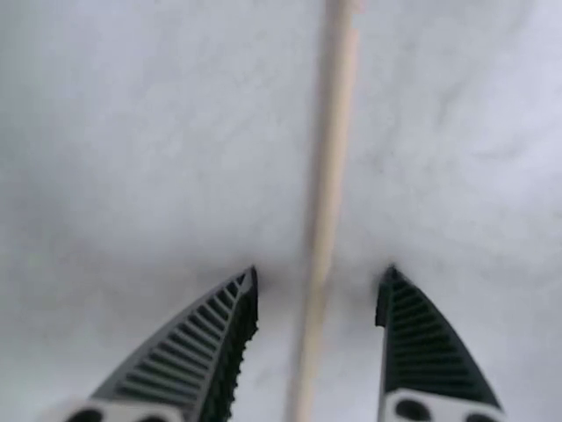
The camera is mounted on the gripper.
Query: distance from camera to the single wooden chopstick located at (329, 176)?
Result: Somewhere near 122mm.
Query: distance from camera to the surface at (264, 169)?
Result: Somewhere near 121mm.
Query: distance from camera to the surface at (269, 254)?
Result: Somewhere near 132mm.
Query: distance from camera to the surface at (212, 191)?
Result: Somewhere near 125mm.
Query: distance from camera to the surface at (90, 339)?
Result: Somewhere near 149mm.
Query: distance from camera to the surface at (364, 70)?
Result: Somewhere near 110mm.
